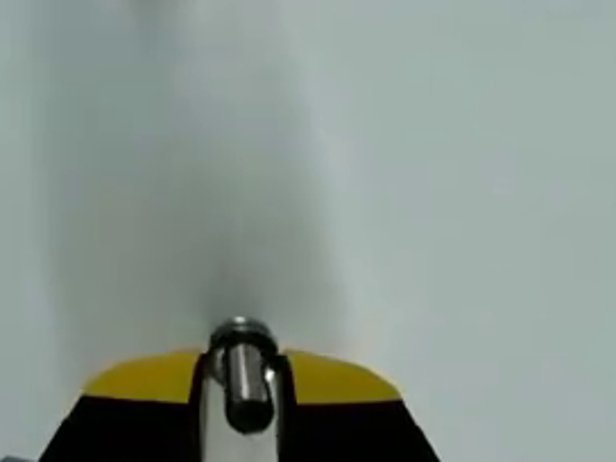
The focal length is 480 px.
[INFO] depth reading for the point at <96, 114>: 14cm
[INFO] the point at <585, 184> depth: 17cm
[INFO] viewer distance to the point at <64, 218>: 14cm
